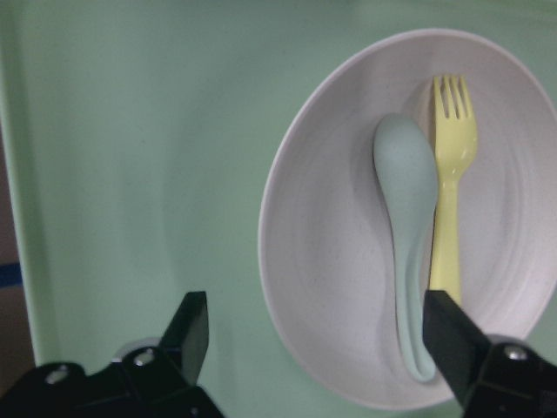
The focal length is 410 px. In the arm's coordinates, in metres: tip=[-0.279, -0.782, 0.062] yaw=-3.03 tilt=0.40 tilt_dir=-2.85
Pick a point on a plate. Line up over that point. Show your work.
Plate: pixel (325, 241)
Spot straight below the gripper: (280, 279)
Error right in the image ≈ 0.025 m
Error up in the image ≈ 0.015 m
Image right, in the arm's axes = (cos(yaw), sin(yaw)) = (cos(-3.03), sin(-3.03)) = (-0.994, -0.111)
Image up, in the arm's axes = (-sin(yaw), cos(yaw)) = (0.111, -0.994)
Move = error right · image right + error up · image up = 0.025 · (-0.994, -0.111) + 0.015 · (0.111, -0.994) = (-0.023, -0.018) m
New position = tip + move = (-0.279, -0.782) + (-0.023, -0.018) = (-0.302, -0.800) m
Distance to move = √((-0.023)² + (-0.018)²) = 0.029 m
Lined up to begin with (within 0.02 m)? 0.029 ≥ 0.02, so no
